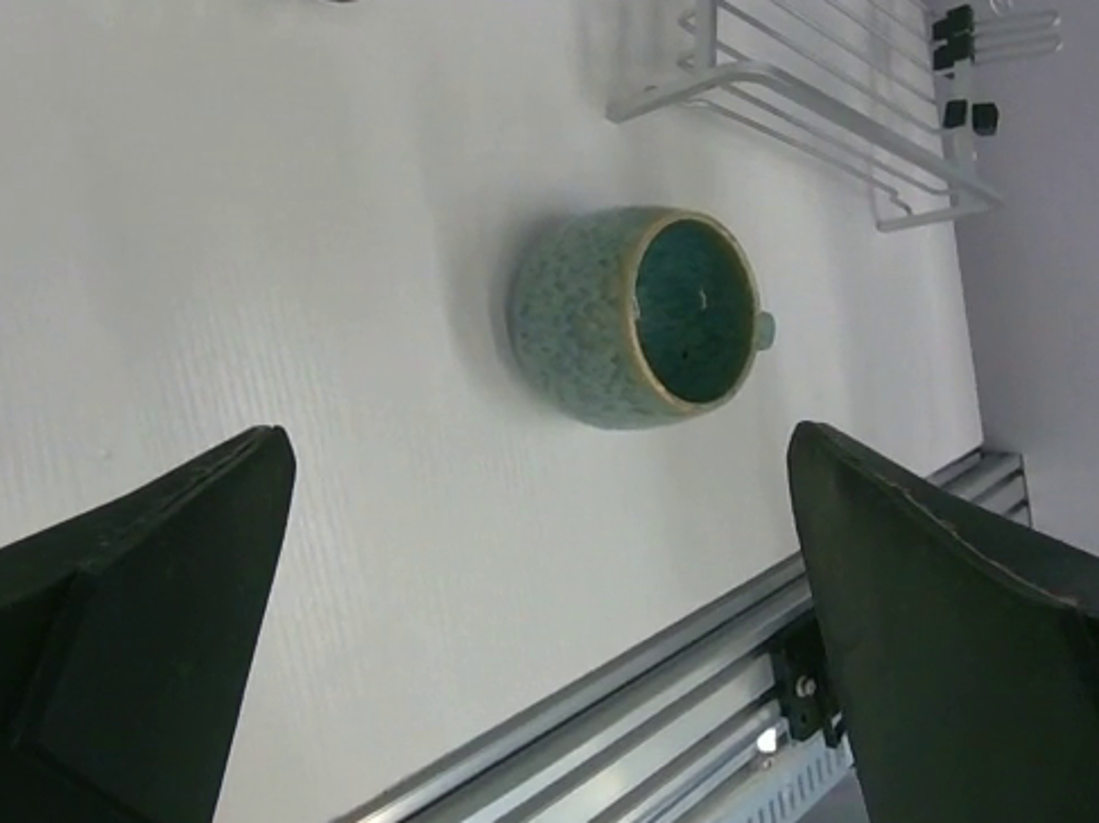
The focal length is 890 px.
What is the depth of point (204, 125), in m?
0.34
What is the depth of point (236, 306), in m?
0.35
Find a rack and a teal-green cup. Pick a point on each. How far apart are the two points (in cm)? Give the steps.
Rack: pixel (844, 16), depth ≈ 66.1 cm
Teal-green cup: pixel (659, 281), depth ≈ 44.5 cm
Gap in the image plane ≈ 27.3 cm
Depth gap = 66.1 − 44.5 = 21.6 cm
Total distance = √(gap in the image plane² + depth gap²) = √(27.3² + 21.6²) = 34.8 cm
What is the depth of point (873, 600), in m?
0.11
